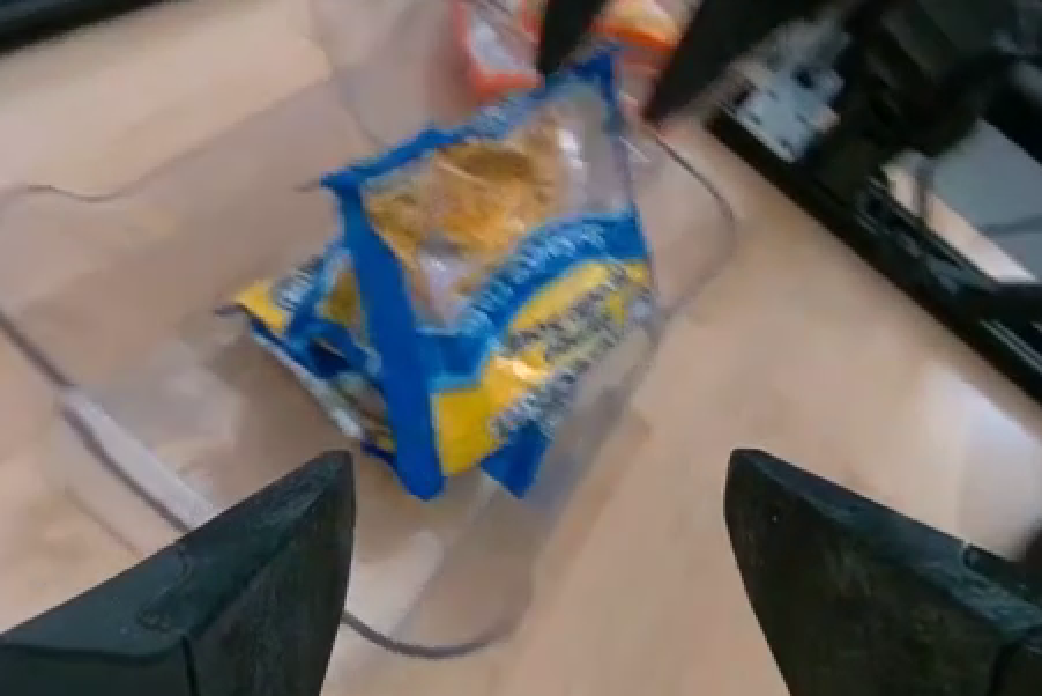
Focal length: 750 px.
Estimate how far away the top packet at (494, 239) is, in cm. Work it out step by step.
Actual span ≈ 12.1 cm
Edge pixels: (469, 124), (542, 453)
Span in the image = √((542 - 469)² + (453 - 124)²) = 337 px
Distance = focal length × actual span / span in the image = 750 × 12.1 / 337 = 26.9 cm
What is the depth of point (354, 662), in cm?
26.5
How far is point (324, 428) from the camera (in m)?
0.308
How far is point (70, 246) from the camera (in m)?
0.305
